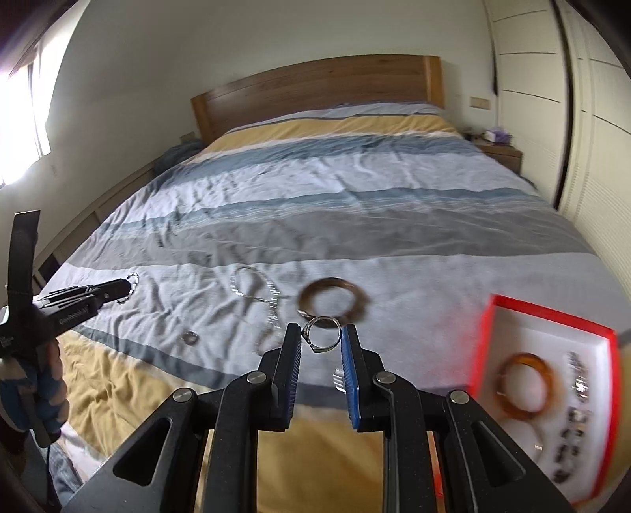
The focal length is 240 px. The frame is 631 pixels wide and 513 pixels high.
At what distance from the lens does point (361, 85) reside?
4.132 feet

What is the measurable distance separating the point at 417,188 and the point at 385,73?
1.312m

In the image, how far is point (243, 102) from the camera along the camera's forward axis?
4.630 feet

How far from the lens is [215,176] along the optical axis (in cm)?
85.5

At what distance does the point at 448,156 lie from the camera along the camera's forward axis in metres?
0.689

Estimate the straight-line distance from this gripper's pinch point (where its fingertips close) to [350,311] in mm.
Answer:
148

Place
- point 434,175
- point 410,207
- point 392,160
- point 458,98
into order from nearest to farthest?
point 410,207
point 434,175
point 392,160
point 458,98

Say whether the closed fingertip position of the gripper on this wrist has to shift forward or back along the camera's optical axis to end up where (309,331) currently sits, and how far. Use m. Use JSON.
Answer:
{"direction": "forward", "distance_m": 0.132}

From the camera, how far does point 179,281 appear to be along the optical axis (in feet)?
1.217

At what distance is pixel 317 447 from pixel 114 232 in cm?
96.3

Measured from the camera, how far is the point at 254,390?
0.234 feet

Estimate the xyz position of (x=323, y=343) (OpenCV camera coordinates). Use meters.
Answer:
(0.003, 0.079, 0.248)

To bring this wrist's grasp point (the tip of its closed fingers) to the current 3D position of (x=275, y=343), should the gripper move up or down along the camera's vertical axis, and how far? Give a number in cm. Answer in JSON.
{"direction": "down", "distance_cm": 4.7}

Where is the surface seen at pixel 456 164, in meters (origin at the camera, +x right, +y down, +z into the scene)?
(0.419, -0.322, 0.616)

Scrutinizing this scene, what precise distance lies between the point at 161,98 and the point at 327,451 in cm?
244.3

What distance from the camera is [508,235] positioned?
32.5cm

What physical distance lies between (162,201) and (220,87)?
1249 millimetres

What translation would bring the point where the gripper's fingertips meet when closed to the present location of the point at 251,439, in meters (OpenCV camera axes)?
(-0.021, 0.011, -0.075)

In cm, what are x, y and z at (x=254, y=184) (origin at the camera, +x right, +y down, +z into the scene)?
(-20.2, -25.5, 68.6)

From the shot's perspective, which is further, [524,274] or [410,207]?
[410,207]

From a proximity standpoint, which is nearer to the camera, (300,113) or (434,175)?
(434,175)

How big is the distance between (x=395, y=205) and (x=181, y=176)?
1142 mm

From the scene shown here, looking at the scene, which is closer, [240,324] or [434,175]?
[240,324]

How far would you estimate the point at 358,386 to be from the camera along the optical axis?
0.247ft

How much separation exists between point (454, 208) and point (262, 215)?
400 millimetres

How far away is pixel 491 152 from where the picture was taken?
1120mm

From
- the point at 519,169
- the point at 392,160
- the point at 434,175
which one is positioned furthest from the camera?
the point at 519,169
